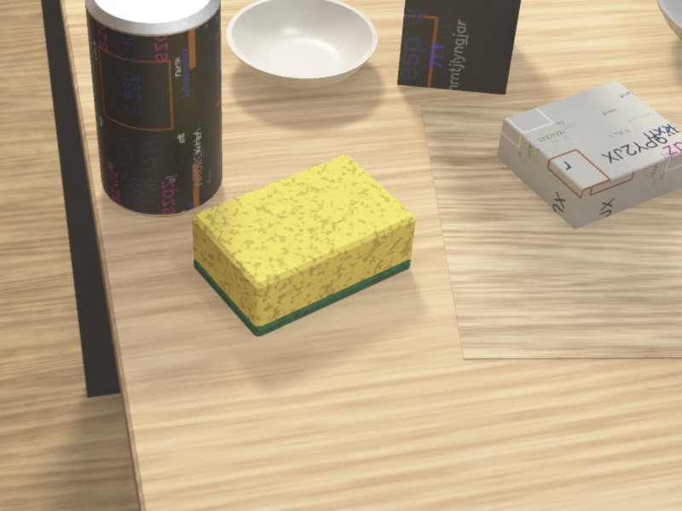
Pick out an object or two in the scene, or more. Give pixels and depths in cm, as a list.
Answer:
- bowl (302, 41): 83.2 cm
- box (593, 153): 72.0 cm

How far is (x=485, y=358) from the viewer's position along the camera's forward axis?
2.108 ft

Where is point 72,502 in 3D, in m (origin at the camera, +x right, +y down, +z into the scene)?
(-0.288, 0.264, 1.416)

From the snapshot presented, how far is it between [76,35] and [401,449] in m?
0.378

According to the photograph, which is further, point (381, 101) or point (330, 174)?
point (381, 101)

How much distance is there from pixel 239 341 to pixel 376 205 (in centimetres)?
9.8

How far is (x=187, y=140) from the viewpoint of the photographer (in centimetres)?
67.4

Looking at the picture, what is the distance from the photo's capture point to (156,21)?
2.054 feet

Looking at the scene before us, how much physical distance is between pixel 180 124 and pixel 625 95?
264mm

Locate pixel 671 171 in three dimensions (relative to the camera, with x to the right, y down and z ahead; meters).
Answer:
(0.183, -0.046, 0.731)

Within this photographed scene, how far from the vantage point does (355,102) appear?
2.604ft

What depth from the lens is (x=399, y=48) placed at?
2.752 feet

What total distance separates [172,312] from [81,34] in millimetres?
257

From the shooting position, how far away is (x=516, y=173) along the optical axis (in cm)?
74.7

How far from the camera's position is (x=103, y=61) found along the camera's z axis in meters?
0.646

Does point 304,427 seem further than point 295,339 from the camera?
No

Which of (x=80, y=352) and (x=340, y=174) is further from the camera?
(x=80, y=352)

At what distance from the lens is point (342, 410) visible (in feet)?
2.015
